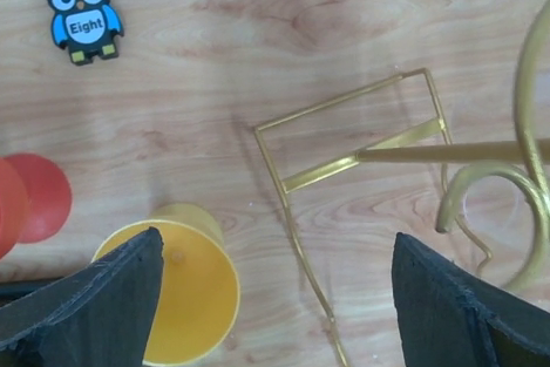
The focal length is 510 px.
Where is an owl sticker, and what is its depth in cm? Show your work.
Location: (86, 26)
Opposite edges: (52, 25), (113, 10)
Span in pixels = sqrt((113 - 52)^2 + (25 - 10)^2) = 63 px
Actual span: about 5.0 cm
Depth = focal length * actual span / span in pixels = 510 * 5.0 / 63 = 40.5 cm
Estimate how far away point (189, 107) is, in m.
0.440
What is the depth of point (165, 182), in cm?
44.0
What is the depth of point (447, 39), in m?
0.470
